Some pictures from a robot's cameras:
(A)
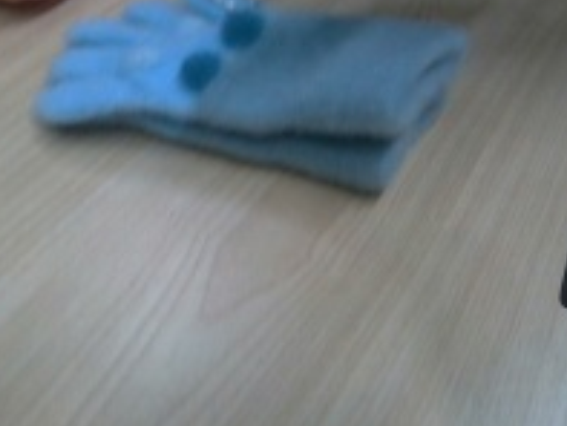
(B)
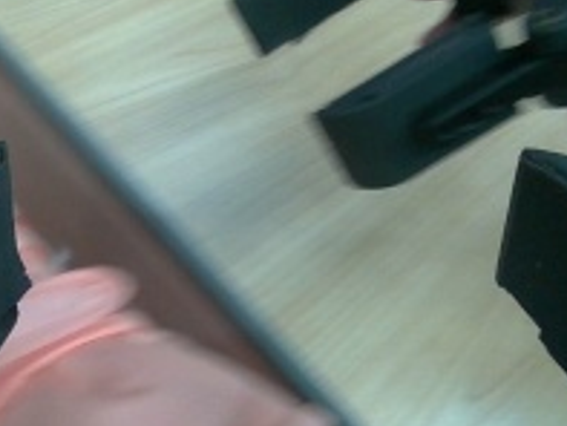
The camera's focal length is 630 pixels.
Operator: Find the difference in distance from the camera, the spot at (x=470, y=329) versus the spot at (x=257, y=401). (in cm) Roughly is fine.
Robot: 13
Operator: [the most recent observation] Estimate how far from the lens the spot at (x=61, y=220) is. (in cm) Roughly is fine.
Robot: 22
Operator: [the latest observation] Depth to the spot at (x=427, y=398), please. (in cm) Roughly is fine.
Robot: 28
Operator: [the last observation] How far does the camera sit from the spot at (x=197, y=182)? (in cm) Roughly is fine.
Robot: 30
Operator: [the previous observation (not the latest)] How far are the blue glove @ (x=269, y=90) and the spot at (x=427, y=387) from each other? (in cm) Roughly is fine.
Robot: 10
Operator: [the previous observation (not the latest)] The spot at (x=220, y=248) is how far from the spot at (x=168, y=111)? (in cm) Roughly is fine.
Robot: 5
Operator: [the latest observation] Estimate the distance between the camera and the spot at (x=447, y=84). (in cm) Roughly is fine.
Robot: 13
